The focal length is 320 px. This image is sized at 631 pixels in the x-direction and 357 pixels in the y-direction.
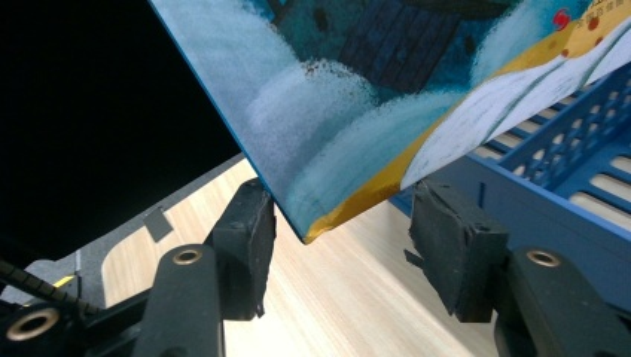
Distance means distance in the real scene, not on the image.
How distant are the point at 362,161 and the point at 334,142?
1.0cm

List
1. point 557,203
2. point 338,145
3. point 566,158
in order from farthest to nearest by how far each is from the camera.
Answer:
1. point 566,158
2. point 557,203
3. point 338,145

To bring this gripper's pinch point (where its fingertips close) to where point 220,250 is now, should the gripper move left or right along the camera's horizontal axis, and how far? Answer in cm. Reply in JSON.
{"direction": "left", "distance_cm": 2.9}

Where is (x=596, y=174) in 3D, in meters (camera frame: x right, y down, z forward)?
(0.206, -0.003, 0.234)

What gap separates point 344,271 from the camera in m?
0.243

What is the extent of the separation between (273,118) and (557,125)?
0.174 metres

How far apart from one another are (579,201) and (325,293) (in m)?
0.191

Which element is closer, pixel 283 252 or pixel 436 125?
pixel 436 125

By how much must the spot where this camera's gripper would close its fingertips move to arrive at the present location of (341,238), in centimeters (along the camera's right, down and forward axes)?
(1.3, 4.1, 15.1)

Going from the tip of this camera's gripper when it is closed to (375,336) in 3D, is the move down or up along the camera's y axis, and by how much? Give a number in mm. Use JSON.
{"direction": "down", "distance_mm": 93}

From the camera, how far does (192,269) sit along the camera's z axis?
0.062m

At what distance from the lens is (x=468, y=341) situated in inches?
7.47

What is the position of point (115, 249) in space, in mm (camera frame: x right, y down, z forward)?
(-207, 73, 333)

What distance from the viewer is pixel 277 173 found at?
8.0 centimetres

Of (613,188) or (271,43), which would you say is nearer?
(271,43)

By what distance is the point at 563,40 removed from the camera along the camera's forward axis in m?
0.103

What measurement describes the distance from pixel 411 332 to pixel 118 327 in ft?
0.605

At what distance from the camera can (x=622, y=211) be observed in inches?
8.37

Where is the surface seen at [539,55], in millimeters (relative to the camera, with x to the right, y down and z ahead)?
(70, -38, 99)

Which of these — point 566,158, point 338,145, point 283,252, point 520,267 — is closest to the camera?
point 520,267

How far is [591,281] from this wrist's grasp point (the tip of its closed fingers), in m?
0.124

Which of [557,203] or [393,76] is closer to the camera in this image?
[393,76]

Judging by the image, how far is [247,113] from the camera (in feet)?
0.242

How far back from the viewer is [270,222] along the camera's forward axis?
0.089m

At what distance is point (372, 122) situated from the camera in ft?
0.278

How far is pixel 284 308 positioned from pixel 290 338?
22mm
